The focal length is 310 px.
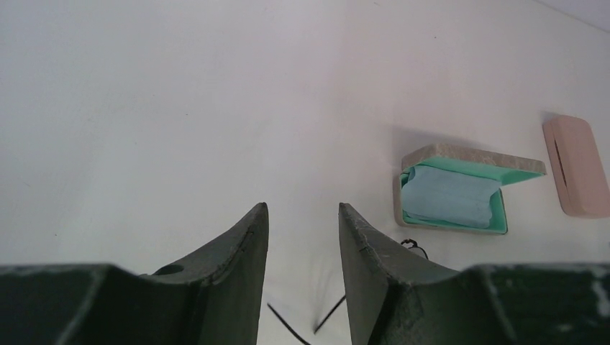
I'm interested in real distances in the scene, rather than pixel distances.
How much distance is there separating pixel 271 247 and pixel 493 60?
0.48 metres

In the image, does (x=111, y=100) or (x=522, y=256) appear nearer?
(x=111, y=100)

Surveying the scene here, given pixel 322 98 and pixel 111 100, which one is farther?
pixel 322 98

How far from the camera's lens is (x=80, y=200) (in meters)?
0.28

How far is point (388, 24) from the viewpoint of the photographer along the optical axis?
0.47 m

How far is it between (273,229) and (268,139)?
10.3 cm

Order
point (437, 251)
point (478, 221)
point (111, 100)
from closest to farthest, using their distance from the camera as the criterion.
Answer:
point (111, 100) < point (437, 251) < point (478, 221)

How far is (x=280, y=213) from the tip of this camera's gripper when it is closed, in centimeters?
18.8

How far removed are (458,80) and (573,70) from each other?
29.4cm

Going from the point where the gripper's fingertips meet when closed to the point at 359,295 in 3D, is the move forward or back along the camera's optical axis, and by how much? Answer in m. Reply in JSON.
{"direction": "back", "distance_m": 0.059}

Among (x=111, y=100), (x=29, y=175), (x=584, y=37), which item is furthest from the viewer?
(x=584, y=37)

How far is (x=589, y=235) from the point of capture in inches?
18.22

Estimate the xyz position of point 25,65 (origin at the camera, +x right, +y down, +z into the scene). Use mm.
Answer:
(-277, -109, 302)

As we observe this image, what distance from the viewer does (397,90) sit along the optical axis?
1.430 ft

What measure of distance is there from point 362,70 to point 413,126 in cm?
10.4

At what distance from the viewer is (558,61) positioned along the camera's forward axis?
57.7 cm

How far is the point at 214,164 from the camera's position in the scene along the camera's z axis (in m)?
0.33

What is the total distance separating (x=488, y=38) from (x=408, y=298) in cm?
62.6

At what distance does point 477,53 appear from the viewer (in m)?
0.51

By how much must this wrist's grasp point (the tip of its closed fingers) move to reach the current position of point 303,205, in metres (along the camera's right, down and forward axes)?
(-0.003, 0.016, 0.196)

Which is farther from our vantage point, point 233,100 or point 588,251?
point 588,251

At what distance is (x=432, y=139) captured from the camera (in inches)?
16.84

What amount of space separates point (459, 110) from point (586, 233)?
268 millimetres

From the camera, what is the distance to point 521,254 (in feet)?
1.36

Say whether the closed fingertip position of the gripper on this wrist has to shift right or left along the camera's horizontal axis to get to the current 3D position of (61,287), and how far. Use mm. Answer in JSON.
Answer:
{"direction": "left", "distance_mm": 24}

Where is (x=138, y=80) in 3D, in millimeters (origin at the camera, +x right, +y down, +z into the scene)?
(-182, -103, 332)

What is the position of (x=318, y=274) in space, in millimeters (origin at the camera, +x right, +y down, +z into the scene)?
(11, 104, 327)
